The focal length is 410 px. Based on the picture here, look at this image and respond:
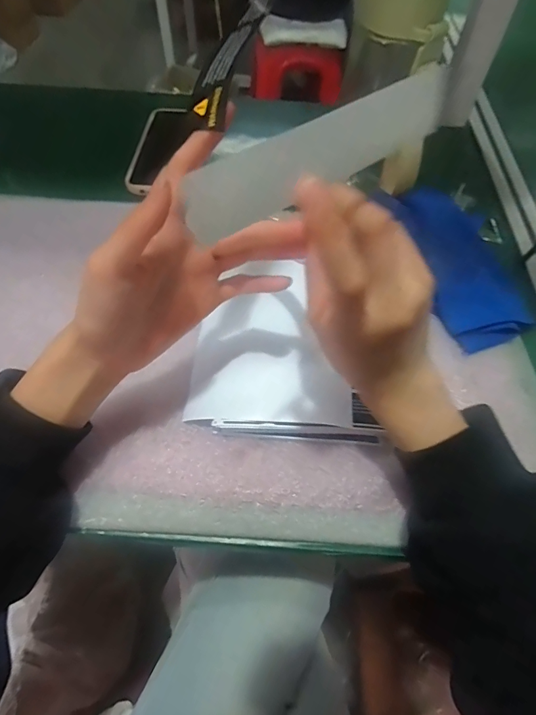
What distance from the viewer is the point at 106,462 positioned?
11.57 inches

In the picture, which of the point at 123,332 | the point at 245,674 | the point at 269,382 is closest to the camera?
the point at 123,332

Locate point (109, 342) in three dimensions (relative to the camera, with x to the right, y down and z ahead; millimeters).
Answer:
(-88, -8, 225)

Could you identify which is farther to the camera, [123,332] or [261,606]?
[261,606]

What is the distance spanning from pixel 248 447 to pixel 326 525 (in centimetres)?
7.7

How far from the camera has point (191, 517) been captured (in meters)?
0.28

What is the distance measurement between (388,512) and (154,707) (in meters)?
0.28

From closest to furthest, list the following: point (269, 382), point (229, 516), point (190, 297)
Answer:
point (190, 297) < point (229, 516) < point (269, 382)

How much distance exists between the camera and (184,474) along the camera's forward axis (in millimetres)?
290

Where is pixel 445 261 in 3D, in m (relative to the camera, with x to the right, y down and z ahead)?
(0.174, -0.093, 0.398)

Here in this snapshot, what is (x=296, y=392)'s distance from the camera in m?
0.30

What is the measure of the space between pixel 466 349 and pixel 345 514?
0.590 ft

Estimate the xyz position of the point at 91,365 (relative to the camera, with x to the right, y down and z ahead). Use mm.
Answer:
(-101, 4, 233)

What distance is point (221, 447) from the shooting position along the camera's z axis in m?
0.30

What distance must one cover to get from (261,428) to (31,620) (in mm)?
514

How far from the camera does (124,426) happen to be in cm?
30.6

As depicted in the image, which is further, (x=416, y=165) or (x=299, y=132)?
(x=416, y=165)

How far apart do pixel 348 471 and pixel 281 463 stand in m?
0.05

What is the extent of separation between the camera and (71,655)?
1.893 feet

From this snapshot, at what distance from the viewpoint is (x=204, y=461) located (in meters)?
0.30

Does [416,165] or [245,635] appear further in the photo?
[416,165]

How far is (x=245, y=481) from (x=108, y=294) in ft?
0.52

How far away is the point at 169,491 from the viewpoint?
0.938 feet
